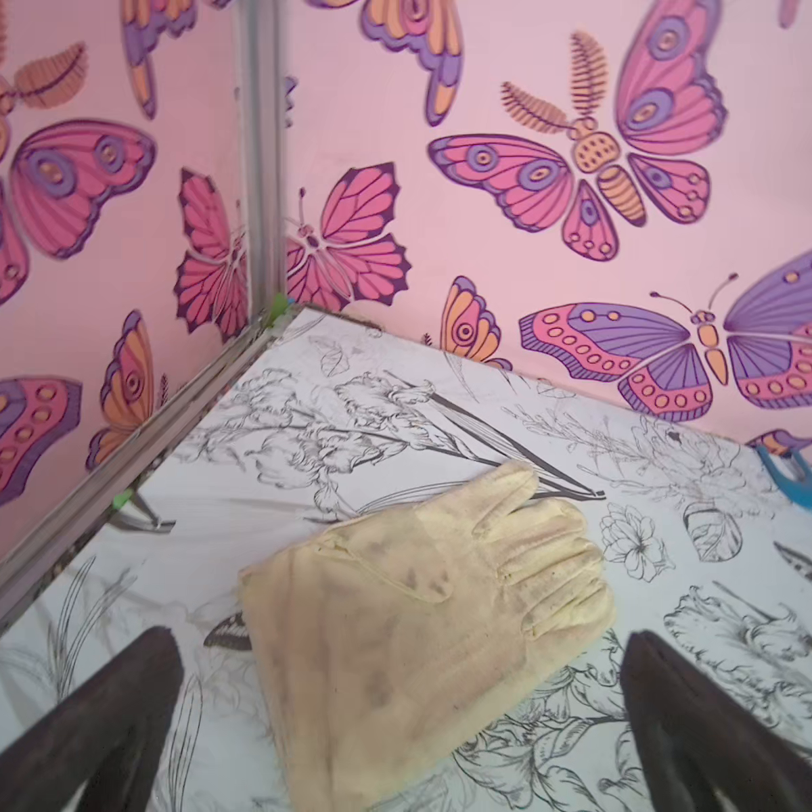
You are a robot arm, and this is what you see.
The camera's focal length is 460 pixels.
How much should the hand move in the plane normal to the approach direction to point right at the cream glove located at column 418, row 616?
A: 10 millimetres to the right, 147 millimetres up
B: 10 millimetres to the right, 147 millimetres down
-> B
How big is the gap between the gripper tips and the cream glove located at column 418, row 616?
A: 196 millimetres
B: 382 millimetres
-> A
